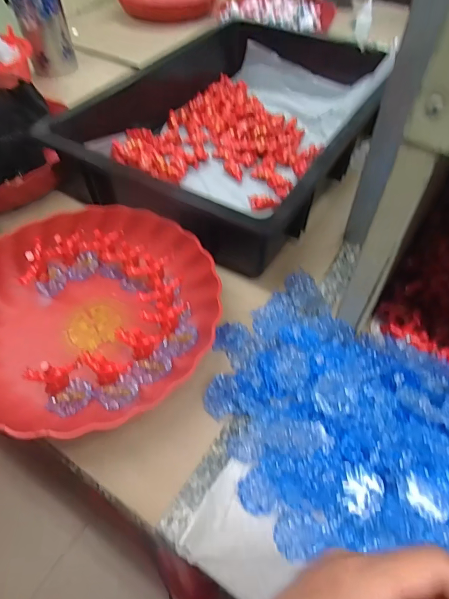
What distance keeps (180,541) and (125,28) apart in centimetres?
105.4

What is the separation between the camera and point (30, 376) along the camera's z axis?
1.039 feet

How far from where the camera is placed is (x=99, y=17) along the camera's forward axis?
35.40 inches

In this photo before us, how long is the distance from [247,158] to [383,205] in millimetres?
323

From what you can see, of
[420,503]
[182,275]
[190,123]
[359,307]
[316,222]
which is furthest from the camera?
[190,123]

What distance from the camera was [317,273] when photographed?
43.1 centimetres

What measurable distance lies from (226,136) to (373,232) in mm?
365

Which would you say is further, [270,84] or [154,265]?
[270,84]

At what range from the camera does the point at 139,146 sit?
51.0 cm

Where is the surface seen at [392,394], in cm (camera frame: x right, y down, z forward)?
(12.8, 7.3, 30.2)

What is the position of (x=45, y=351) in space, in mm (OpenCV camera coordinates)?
(-172, 50, 380)

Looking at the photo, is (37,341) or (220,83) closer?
(37,341)

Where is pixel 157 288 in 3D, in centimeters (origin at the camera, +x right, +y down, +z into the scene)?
(-6.1, -1.1, 36.4)

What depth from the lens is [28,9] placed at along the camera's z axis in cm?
64.0

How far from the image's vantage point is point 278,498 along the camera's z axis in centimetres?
29.1

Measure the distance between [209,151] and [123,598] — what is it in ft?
3.04

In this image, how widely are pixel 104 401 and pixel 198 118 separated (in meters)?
0.45

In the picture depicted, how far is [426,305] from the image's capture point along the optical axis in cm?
35.5

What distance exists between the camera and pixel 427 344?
348 millimetres

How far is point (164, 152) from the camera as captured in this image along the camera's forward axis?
0.55m

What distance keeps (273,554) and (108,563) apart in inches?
30.98

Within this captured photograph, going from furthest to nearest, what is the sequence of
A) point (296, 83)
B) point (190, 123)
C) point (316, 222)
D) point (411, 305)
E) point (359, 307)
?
point (296, 83) → point (190, 123) → point (316, 222) → point (411, 305) → point (359, 307)

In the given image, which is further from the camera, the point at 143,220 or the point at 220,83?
the point at 220,83
